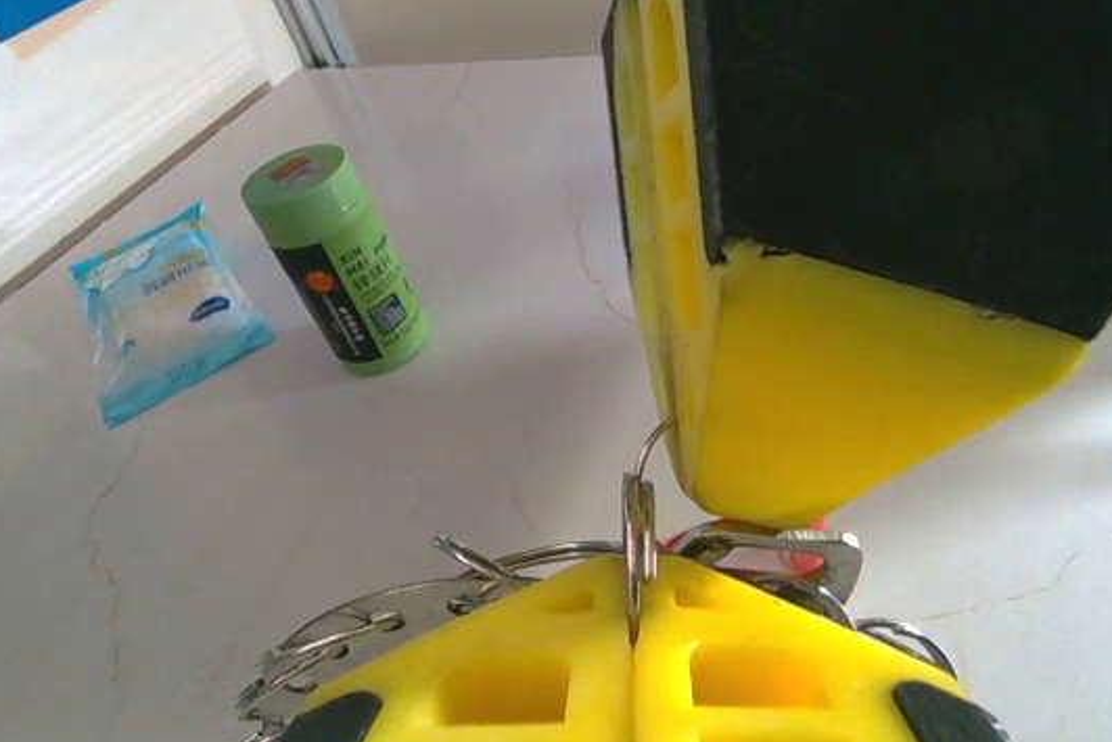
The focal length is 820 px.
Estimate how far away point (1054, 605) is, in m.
0.259
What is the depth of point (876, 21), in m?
0.066
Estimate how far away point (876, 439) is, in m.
0.082
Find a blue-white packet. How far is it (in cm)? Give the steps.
Pixel: (170, 316)
Edges: (94, 345), (233, 276)
Size in pixels = sqrt((233 - 94)**2 + (345 - 276)**2) = 155 px
Real size ~ 8.6 cm
Depth = focal length * real size / size in pixels = 820 * 8.6 / 155 = 45.5 cm
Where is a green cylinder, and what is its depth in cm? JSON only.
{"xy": [310, 201], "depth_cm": 35.2}
